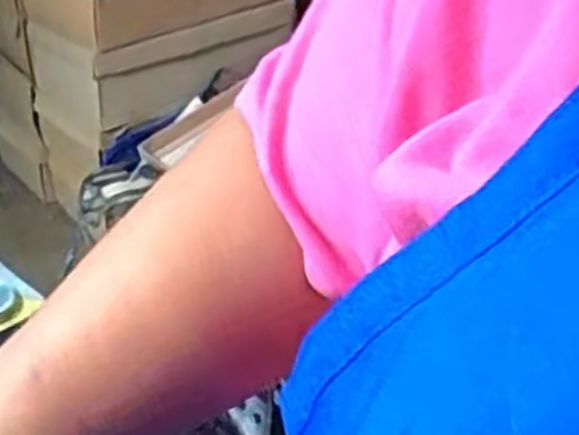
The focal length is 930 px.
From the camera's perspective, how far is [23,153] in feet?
4.443

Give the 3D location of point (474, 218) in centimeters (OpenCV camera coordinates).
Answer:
(3.8, 0.0, 19.8)

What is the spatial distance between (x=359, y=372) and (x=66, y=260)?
94.8cm

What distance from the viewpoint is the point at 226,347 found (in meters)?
0.344

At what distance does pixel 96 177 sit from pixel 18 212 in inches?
8.69

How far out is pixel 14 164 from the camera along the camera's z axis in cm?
139.7

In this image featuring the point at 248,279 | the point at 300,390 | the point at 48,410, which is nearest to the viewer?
the point at 300,390

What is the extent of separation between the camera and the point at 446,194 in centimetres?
20.8

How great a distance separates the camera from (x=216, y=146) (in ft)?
1.174

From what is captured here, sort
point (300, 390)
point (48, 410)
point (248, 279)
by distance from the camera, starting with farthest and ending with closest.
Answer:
point (248, 279) > point (48, 410) > point (300, 390)

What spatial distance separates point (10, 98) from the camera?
1.313 m

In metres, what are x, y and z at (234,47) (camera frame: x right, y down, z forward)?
(-0.073, -0.226, 1.234)

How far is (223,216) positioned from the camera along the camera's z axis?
34.5 centimetres

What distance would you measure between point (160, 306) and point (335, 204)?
0.074 m

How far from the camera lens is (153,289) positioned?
13.03 inches

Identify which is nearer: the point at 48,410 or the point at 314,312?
the point at 48,410

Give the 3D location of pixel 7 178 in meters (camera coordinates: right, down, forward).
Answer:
(-0.437, -0.059, 1.411)

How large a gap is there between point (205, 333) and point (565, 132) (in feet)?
0.613

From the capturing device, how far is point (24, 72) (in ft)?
4.050

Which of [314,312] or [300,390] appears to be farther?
[314,312]

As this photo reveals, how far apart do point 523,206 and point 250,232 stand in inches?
6.67
